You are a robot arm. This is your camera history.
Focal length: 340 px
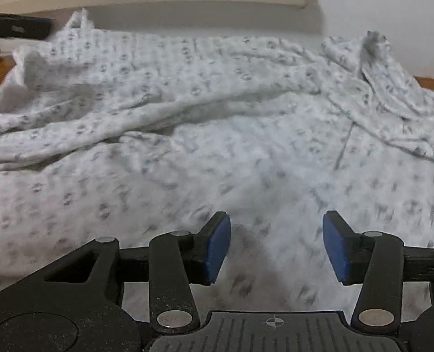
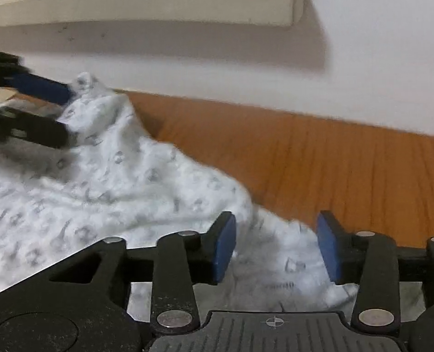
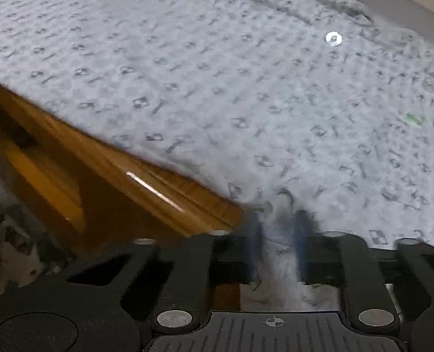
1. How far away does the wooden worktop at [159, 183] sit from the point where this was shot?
19.2 centimetres
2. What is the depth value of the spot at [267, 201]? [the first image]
23.3 centimetres
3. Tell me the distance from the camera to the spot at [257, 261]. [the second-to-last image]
13.1 centimetres
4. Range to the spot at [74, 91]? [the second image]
26.6 centimetres
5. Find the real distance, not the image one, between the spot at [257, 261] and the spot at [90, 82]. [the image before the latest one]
21.9 centimetres
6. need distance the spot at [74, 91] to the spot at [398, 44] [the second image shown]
26.3 centimetres
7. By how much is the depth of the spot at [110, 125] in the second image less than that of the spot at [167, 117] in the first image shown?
7.3 centimetres
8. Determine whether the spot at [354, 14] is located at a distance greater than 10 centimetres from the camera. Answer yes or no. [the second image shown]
Yes
